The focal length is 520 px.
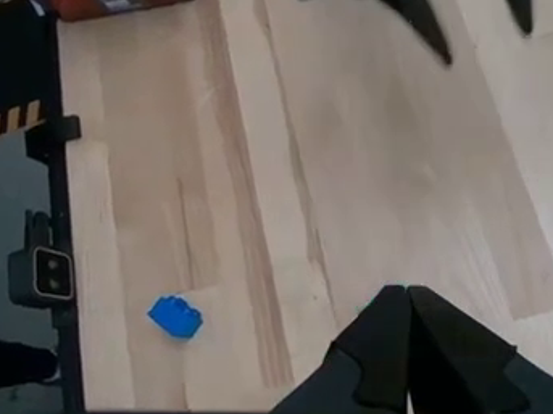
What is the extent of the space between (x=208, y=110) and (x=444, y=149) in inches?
9.26

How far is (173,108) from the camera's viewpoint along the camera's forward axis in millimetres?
551

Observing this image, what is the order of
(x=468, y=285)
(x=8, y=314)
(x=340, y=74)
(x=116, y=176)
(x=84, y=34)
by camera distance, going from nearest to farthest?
(x=468, y=285) < (x=340, y=74) < (x=116, y=176) < (x=84, y=34) < (x=8, y=314)

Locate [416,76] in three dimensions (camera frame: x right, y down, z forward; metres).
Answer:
(0.135, -0.125, 0.488)

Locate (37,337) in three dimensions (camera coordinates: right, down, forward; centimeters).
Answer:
(-61.5, 34.4, 147.7)

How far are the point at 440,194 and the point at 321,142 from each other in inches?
4.83

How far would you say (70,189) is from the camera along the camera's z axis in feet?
1.818

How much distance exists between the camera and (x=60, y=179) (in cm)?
56.1

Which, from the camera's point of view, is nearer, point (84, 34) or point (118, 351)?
point (118, 351)

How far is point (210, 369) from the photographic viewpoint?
45.8 centimetres

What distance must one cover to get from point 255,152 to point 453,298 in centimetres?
22.9

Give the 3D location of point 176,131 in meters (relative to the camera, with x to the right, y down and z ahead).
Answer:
(-0.096, -0.075, 0.541)

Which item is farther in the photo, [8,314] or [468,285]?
[8,314]

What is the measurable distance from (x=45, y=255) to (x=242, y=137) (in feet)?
0.662

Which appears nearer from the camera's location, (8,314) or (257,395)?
(257,395)

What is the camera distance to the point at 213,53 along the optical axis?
0.559 m

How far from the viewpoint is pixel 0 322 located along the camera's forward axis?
152.3 centimetres

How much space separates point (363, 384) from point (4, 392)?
161.8 centimetres

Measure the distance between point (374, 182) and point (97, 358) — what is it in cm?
29.2

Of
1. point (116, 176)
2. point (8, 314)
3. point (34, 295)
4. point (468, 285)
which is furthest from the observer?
point (8, 314)

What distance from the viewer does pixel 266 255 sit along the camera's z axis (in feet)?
1.558

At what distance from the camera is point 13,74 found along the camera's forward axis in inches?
70.29

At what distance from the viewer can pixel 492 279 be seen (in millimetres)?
413
